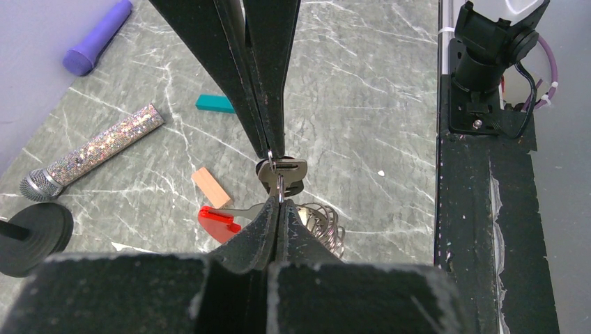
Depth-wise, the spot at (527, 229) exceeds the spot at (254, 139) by 24cm.
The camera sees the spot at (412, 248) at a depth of 37cm.
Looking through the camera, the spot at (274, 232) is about 10cm away.
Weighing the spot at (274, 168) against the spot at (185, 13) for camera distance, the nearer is the spot at (185, 13).
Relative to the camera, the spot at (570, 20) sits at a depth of 51cm.
